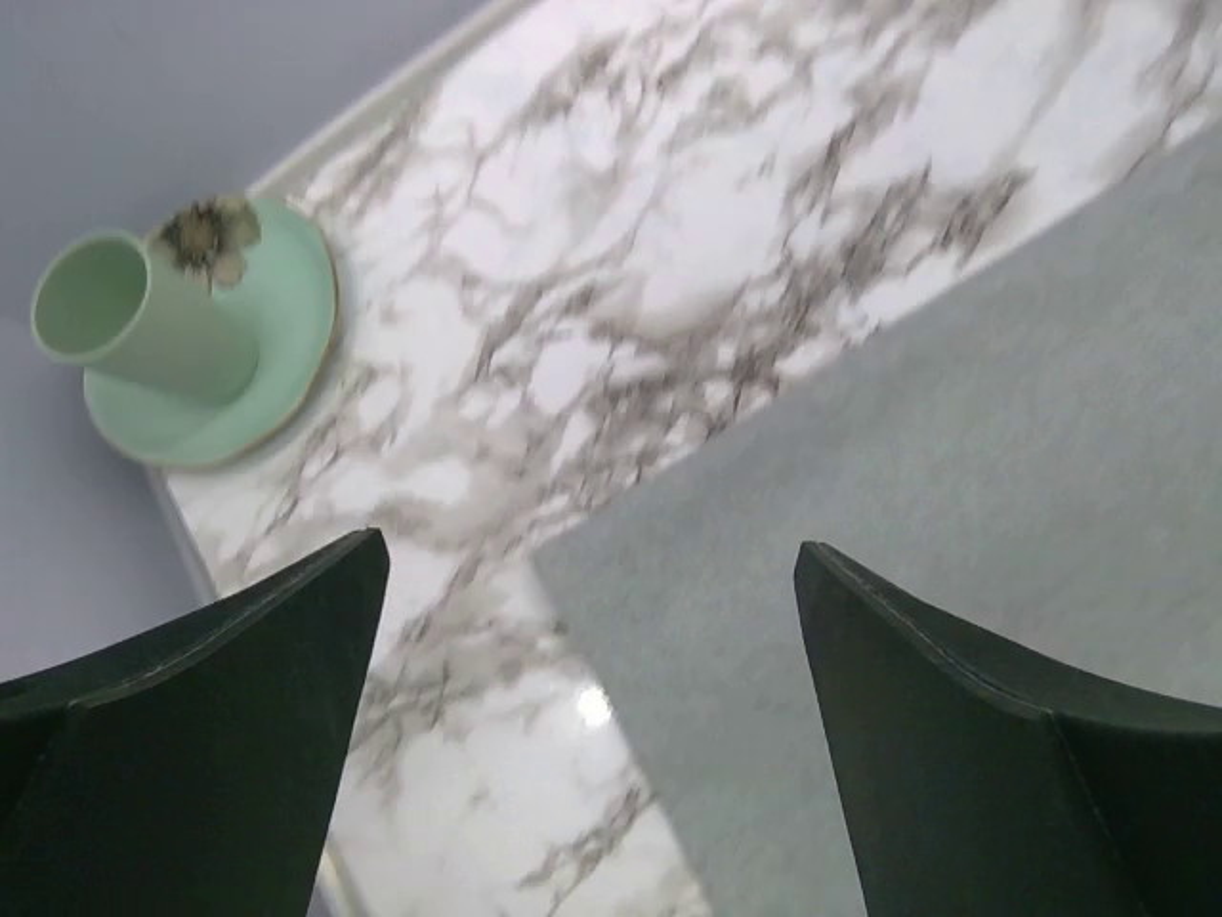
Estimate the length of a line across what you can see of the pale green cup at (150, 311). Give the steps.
True size ~ 7.1 cm
Edge pixels: (131, 380), (165, 262)
Size in the image = sqrt((165 - 131)**2 + (380 - 262)**2) = 123 px
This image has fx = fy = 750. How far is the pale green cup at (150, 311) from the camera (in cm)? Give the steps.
Depth = focal length * true size / size in the image = 750 * 7.1 / 123 = 43.3 cm
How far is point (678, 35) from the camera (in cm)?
49.8
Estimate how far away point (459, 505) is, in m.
0.454
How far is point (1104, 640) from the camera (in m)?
0.363
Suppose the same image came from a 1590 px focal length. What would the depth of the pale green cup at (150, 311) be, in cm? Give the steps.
Depth = focal length * true size / size in the image = 1590 * 7.1 / 123 = 91.8 cm
